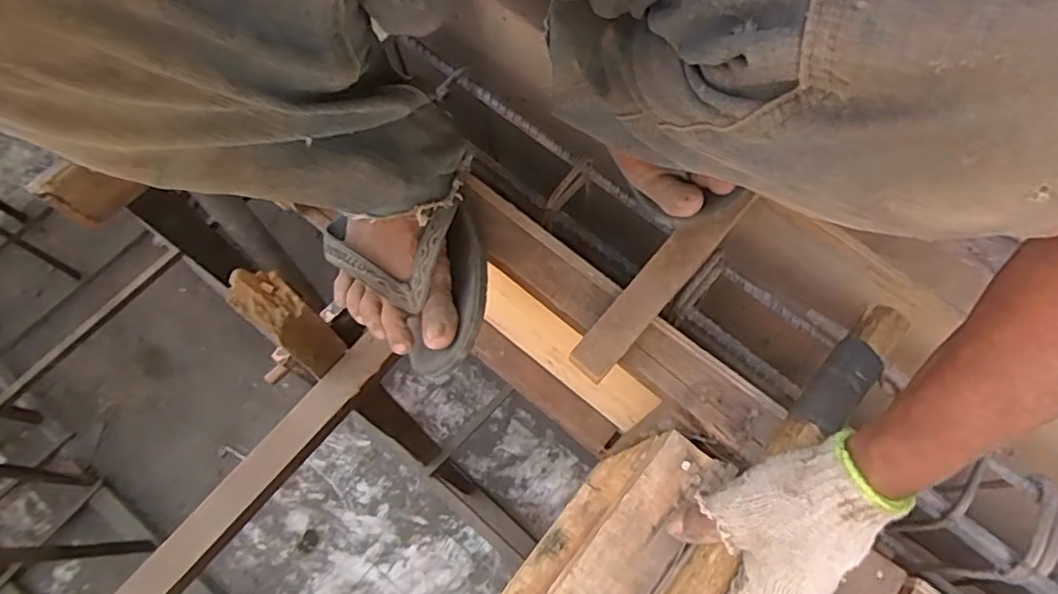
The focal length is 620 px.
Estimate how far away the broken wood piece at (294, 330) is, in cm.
77.7
